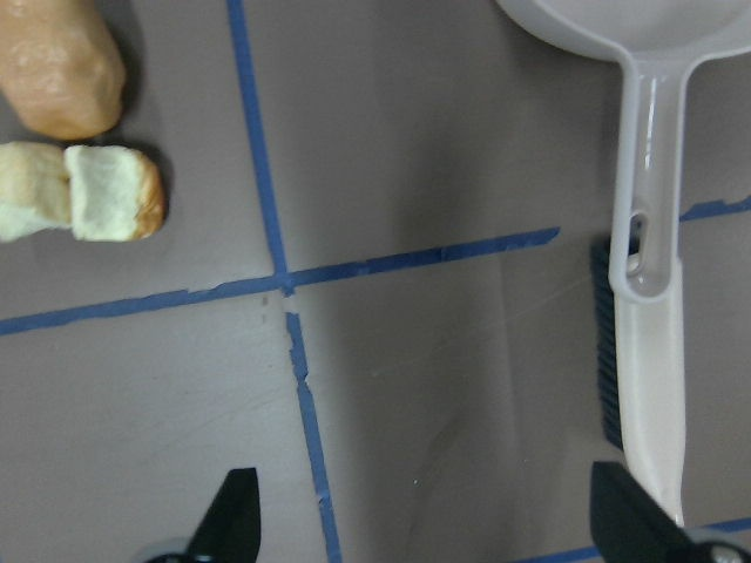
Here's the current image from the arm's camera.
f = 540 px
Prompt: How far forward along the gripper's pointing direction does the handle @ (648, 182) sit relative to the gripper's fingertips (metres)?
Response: 0.136 metres

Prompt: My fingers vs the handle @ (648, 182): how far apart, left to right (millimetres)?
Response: 127 millimetres right

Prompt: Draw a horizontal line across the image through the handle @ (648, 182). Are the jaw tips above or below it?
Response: below

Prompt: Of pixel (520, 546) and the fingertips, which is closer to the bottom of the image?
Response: pixel (520, 546)

